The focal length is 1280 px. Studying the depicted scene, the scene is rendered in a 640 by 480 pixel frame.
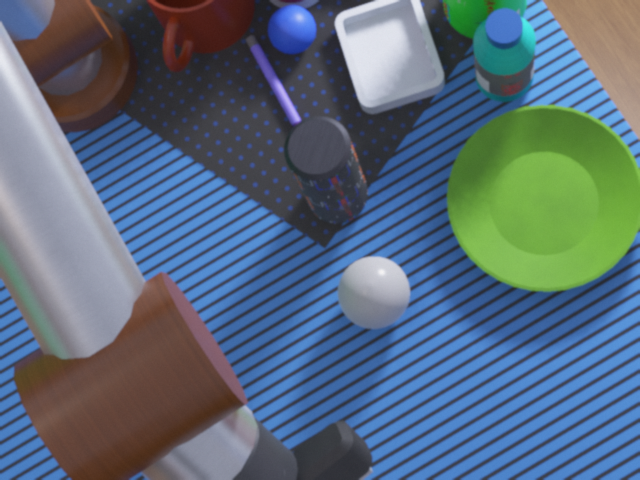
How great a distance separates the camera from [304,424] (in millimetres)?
1076

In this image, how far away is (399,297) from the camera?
104.3 cm

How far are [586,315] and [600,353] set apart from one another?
3.4 cm

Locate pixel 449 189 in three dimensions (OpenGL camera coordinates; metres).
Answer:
(0.110, 0.043, -1.085)

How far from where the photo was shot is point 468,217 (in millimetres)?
1086

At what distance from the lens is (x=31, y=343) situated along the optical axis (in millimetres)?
1128

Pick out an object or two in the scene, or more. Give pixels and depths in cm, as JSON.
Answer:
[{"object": "pen", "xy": [273, 80], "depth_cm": 114.9}, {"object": "tray", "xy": [389, 54], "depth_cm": 114.6}]

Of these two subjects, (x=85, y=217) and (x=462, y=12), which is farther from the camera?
(x=462, y=12)

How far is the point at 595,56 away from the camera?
1916mm

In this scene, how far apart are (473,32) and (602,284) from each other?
9.74 inches

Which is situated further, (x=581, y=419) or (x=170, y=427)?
(x=581, y=419)

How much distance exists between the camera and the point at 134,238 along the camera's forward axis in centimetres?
114.0

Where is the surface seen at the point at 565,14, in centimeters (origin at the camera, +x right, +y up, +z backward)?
(37.2, 34.2, -193.9)

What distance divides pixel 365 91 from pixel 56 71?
27.0cm

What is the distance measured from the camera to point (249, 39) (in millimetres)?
1162

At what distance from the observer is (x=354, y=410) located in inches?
42.26

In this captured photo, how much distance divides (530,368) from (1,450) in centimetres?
45.9

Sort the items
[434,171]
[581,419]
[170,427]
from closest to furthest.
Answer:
[170,427] → [581,419] → [434,171]
